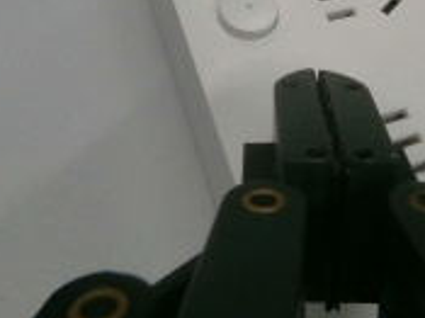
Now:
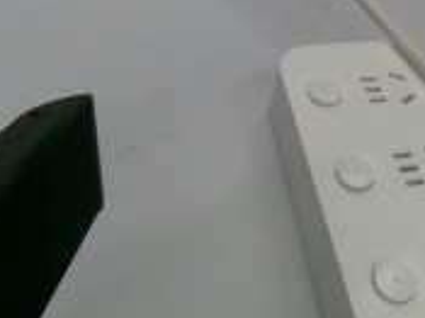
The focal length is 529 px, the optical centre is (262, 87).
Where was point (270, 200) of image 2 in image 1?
[137, 64]
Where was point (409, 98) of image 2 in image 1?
out of view
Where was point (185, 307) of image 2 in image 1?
[11, 239]
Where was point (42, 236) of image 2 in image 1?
on the gripper
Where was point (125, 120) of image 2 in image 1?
out of view
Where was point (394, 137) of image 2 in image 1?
out of view
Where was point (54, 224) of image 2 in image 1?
on the gripper
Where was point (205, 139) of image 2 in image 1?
out of view
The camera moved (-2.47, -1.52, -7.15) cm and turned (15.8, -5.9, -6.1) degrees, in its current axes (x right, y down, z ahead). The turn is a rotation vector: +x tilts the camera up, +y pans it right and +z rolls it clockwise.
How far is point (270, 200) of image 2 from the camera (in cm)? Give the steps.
Same point in image 1: (137, 64)
Lens distortion: small
Without the rotation = (137, 64) rotated by (-15.8, 5.9, 6.1) degrees = (187, 201)
Disparity in x = 187 - 270 = -83 px
Pixels from centre = 187 - 262 = -75 px
Depth = (focal length * move right - pixels from centre * move ahead) / disparity = (529 * (-2.47) - (-75) * (-7.15)) / (-83) = (-1306.63 - 536.25) / (-83) = -1842.88 / (-83) = 22.2 cm
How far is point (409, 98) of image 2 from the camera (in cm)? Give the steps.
Same point in image 1: out of view, so can't triangulate
Depth ~ 22.8 cm
